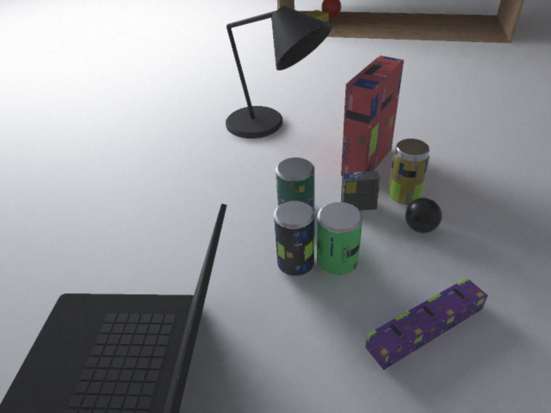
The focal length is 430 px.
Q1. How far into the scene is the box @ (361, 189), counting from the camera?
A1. 83.7 centimetres

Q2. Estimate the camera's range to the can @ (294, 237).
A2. 68.8 centimetres

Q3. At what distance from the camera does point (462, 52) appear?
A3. 146.2 centimetres

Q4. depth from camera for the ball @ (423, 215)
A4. 77.2 centimetres

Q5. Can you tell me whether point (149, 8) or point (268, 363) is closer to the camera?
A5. point (268, 363)

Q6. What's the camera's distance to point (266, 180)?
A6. 96.9 centimetres

